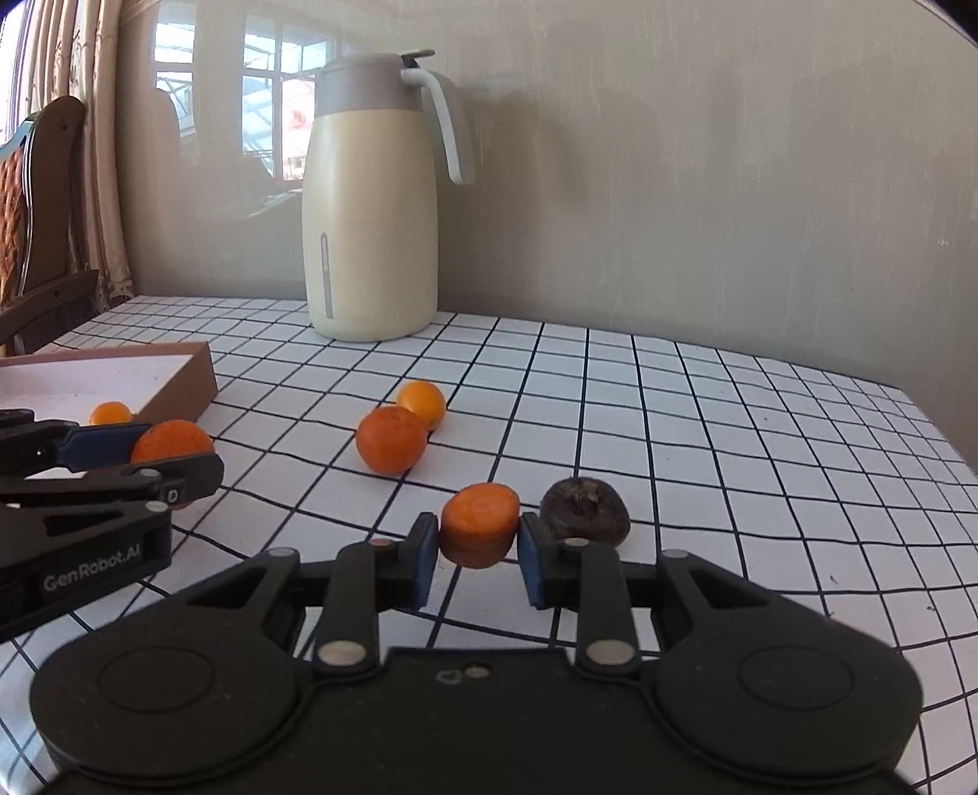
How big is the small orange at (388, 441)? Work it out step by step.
Real span ≈ 3.8 cm
Edges: (366, 464), (415, 415)
Span in the image = sqrt((415 - 366)^2 + (464 - 415)^2) = 69 px
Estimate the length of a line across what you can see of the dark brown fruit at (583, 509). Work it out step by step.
Real span ≈ 4.3 cm
Edges: (541, 504), (629, 515)
Span in the image = sqrt((629 - 541)^2 + (515 - 504)^2) = 89 px
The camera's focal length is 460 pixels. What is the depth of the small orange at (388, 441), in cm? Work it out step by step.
Distance from the camera = focal length * real span / span in the image = 460 * 3.8 / 69 = 25.3 cm
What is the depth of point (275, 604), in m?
0.07
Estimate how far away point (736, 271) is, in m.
0.42
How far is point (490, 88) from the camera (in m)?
0.40
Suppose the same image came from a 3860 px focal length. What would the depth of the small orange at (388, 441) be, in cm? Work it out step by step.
Distance from the camera = focal length * real span / span in the image = 3860 * 3.8 / 69 = 212.6 cm
